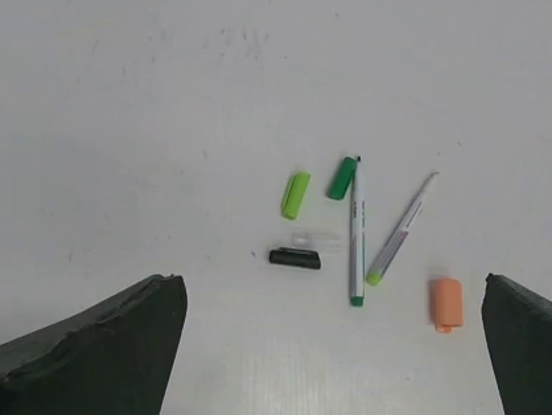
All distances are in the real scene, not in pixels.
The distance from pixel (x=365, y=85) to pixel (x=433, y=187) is 12 cm.
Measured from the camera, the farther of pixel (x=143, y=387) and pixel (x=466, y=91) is pixel (x=466, y=91).
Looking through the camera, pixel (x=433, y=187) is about 47 cm away.
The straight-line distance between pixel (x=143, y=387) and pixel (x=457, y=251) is 39 cm.
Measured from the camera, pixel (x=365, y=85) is 49 cm away.
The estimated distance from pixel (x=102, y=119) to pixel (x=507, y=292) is 37 cm.
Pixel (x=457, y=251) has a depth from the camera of 46 cm.
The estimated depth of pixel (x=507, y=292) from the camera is 12 cm.
